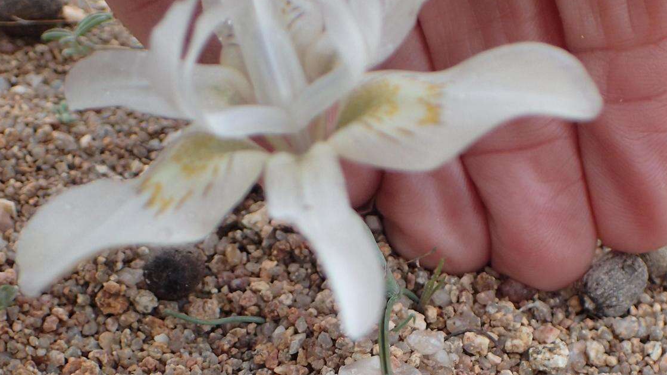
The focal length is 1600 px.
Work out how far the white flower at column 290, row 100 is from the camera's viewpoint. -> 14.2 cm
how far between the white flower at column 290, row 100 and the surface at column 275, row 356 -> 4.3 cm
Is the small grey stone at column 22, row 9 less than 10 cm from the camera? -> No
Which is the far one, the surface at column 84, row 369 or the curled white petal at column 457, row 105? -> The surface at column 84, row 369
